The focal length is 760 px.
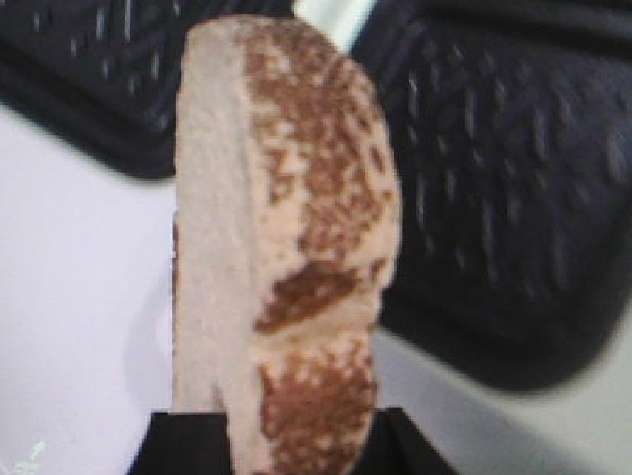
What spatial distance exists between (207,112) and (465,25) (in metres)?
0.208

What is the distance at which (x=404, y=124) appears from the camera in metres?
0.281

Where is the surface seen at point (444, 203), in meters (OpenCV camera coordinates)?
(0.043, -0.011, 0.261)

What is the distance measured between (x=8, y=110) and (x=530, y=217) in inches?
6.78

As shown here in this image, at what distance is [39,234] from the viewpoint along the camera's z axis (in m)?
0.472

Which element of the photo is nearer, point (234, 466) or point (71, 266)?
point (234, 466)

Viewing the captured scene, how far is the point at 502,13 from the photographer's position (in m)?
0.275

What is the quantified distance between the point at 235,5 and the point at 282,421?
0.242 metres

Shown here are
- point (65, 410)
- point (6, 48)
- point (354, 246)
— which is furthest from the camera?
point (65, 410)

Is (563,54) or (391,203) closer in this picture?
(391,203)

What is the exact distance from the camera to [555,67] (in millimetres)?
258

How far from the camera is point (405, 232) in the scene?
265mm

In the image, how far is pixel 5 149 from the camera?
523 mm

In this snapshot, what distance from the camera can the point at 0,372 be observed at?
44.6cm

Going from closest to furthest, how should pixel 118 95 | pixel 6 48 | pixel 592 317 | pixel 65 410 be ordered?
pixel 592 317
pixel 6 48
pixel 118 95
pixel 65 410

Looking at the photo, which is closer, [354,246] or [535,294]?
[354,246]

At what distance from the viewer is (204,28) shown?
3.74 inches

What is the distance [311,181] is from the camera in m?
0.075

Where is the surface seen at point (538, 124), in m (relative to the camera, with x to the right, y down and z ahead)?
(0.071, -0.036, 0.253)

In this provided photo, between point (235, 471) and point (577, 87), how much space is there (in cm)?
19.8

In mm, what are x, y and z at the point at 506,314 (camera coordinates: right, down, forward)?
(57, 23, 233)

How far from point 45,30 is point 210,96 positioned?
0.610ft

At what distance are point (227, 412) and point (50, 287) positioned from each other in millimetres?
381
